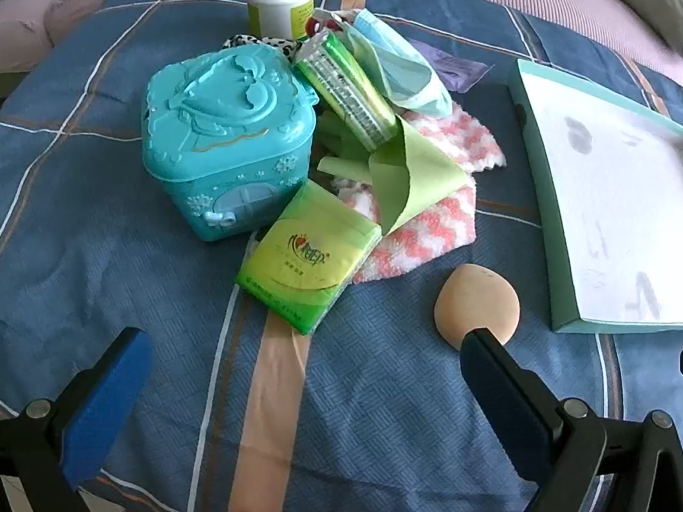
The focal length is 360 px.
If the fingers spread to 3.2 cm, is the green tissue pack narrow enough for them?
no
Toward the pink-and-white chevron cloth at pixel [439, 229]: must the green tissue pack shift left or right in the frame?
right
